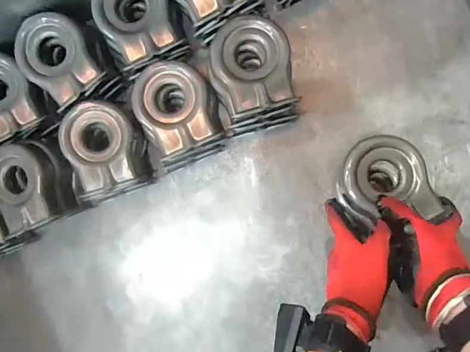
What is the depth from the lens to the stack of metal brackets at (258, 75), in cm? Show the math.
Edge pixels: (252, 15), (252, 130)
Real size parallel to the image plane ≈ 15.2 cm
Apparent size = 130 − 15 = 115 px
Focal length ≈ 370 px
Distance = focal length × real size / apparent size = 370 × 15.2 / 115 = 48.9 cm
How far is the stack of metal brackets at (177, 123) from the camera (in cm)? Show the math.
Edge pixels: (156, 62), (197, 160)
Real size parallel to the image plane ≈ 14.5 cm
Apparent size = √((197 − 156)² + (160 − 62)²) = 106 px
Distance = focal length × real size / apparent size = 370 × 14.5 / 106 = 50.6 cm
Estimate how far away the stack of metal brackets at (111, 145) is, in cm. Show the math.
Edge pixels: (85, 101), (116, 195)
Real size parallel to the image plane ≈ 14.2 cm
Apparent size = √((116 − 85)² + (195 − 101)²) = 99 px
Distance = focal length × real size / apparent size = 370 × 14.2 / 99 = 53.1 cm
